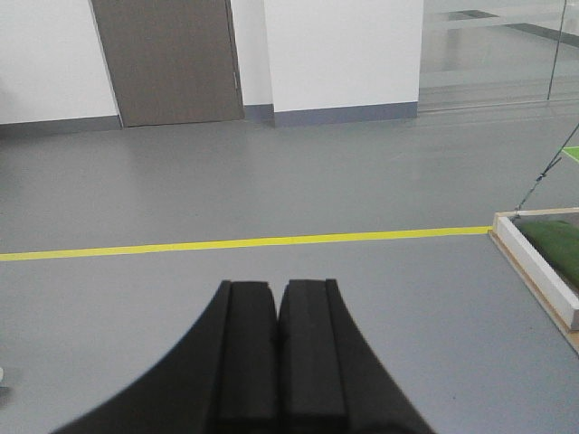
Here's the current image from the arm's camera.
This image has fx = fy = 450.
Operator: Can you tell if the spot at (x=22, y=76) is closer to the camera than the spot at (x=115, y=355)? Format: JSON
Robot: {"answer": false}
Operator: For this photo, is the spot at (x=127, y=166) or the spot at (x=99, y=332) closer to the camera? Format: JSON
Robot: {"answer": "spot at (x=99, y=332)"}
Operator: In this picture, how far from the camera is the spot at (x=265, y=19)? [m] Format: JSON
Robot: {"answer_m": 2.66}
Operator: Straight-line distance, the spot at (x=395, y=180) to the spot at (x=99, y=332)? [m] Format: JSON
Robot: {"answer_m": 1.42}
